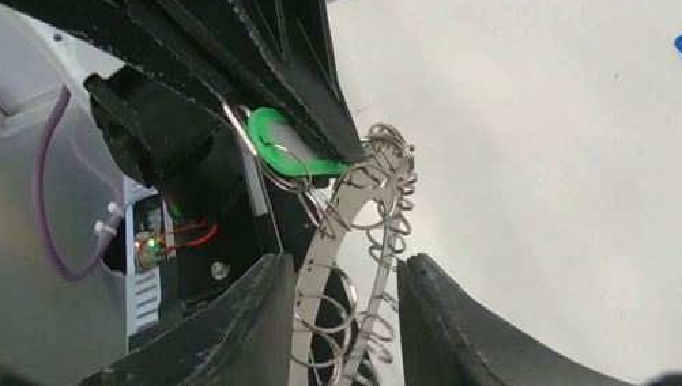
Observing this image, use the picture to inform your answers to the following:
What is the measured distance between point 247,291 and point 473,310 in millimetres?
42

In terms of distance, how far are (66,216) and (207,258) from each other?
0.19 meters

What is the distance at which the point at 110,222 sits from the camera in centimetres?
52.8

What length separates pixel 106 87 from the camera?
408mm

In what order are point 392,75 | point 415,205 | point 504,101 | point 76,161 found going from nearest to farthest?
point 415,205
point 504,101
point 392,75
point 76,161

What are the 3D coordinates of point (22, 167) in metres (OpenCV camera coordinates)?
(-0.344, -0.027, 0.638)

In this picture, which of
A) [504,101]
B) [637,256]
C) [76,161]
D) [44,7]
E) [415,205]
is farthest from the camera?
[76,161]

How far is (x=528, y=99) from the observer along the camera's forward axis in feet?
1.62

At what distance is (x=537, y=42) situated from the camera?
53.9 centimetres

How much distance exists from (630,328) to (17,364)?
1.439 ft

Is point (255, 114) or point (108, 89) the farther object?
point (108, 89)

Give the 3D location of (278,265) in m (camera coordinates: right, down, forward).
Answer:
(-0.014, 0.016, 0.131)

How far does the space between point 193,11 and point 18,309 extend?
17.04 inches

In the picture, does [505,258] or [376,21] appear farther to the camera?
[376,21]

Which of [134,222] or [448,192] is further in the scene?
[134,222]

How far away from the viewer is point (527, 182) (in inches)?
17.10

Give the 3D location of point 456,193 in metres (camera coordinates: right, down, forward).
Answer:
(0.088, 0.001, 0.446)

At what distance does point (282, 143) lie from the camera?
6.75 inches

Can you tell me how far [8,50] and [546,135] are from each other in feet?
1.97

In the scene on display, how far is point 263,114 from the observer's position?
171mm

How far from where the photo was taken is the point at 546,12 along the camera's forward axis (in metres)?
0.57

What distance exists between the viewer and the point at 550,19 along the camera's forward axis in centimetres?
55.6

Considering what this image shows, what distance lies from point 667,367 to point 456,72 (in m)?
0.31
